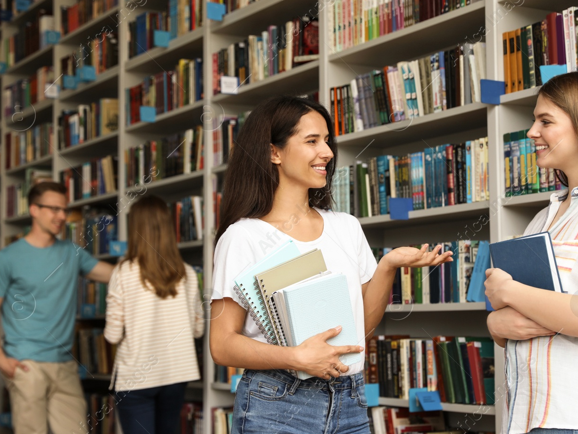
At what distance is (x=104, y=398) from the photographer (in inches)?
184

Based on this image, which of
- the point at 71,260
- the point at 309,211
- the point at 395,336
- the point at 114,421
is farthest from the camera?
the point at 114,421

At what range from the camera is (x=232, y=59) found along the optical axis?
3879 millimetres

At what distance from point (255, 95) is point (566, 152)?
8.38 feet

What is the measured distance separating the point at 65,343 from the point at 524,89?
7.98 ft

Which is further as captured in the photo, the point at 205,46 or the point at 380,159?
the point at 205,46

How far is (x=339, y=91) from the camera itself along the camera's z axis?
3.23m

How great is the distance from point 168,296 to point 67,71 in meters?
2.61

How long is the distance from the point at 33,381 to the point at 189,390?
1.29 metres

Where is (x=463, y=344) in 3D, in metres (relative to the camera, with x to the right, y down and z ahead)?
(0.64, 0.47, 2.67)

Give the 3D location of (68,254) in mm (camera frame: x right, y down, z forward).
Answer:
(-1117, 191, 3718)

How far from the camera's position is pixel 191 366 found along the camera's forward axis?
335cm

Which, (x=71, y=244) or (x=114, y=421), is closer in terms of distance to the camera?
(x=71, y=244)

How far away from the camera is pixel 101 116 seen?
4913 mm

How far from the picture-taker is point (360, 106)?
3.14 m

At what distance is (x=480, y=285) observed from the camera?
2570 millimetres

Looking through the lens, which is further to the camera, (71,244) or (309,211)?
(71,244)

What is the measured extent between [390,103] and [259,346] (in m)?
1.72

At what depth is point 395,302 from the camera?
301 centimetres

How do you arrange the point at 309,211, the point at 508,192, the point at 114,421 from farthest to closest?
the point at 114,421 → the point at 508,192 → the point at 309,211

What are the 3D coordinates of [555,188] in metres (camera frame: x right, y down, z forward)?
(0.87, -0.09, 2.35)

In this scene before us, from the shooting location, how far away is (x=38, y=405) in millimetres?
3477

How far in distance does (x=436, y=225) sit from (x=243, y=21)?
5.09 feet
